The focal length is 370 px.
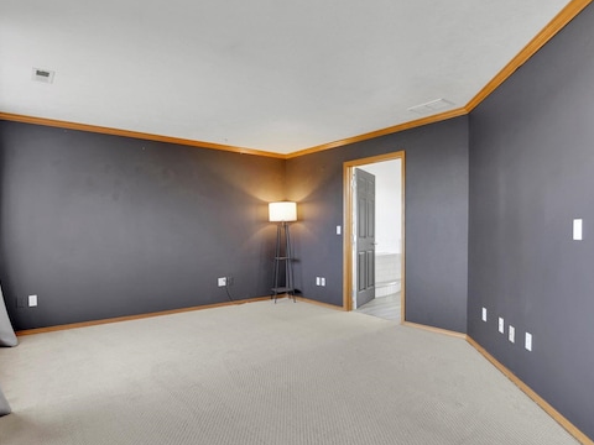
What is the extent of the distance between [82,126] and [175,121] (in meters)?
1.12

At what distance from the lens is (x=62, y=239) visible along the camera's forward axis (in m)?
4.37

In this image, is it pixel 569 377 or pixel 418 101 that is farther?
pixel 418 101

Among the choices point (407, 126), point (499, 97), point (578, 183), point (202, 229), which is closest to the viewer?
point (578, 183)

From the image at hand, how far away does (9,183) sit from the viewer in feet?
13.4

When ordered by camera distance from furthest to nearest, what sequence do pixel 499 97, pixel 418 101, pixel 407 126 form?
pixel 407 126 > pixel 418 101 > pixel 499 97

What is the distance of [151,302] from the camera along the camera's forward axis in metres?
4.93

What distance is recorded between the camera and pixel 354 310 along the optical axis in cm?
519

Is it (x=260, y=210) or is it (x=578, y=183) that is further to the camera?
(x=260, y=210)

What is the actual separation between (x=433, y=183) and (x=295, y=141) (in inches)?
80.0

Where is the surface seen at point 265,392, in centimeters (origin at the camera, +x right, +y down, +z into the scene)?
(-22, 119, 264)

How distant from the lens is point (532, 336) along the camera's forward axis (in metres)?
2.53

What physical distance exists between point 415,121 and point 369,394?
3.02 metres

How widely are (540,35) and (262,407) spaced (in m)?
2.98

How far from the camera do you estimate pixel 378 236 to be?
26.4ft

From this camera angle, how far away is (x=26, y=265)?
164 inches

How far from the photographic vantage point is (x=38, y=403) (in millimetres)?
2511

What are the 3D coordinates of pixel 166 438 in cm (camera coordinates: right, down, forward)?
(-71, 119, 208)

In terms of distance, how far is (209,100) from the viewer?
11.9ft

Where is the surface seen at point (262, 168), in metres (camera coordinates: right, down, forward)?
(-0.54, -0.86, 6.00)

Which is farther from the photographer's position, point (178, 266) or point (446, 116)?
point (178, 266)

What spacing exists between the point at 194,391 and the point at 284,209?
11.2 feet

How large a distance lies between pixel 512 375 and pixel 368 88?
2.59m
